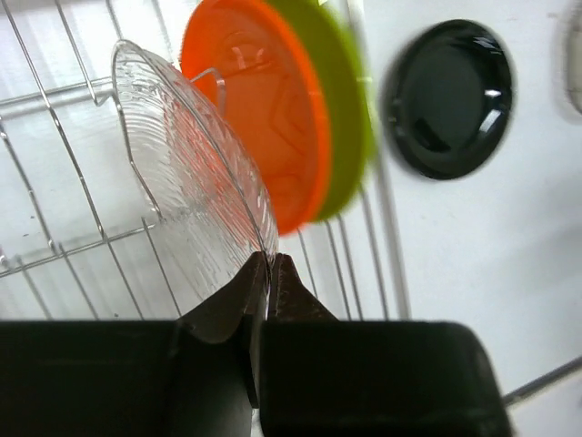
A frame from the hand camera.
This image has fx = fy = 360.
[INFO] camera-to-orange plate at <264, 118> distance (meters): 0.21
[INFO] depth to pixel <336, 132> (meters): 0.20
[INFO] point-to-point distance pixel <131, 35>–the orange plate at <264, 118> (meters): 0.14
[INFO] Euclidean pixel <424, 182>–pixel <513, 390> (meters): 0.36
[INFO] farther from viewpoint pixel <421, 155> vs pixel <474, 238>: pixel <474, 238>
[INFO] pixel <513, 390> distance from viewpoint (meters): 0.51
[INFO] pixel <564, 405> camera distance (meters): 0.55
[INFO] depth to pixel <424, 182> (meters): 0.38
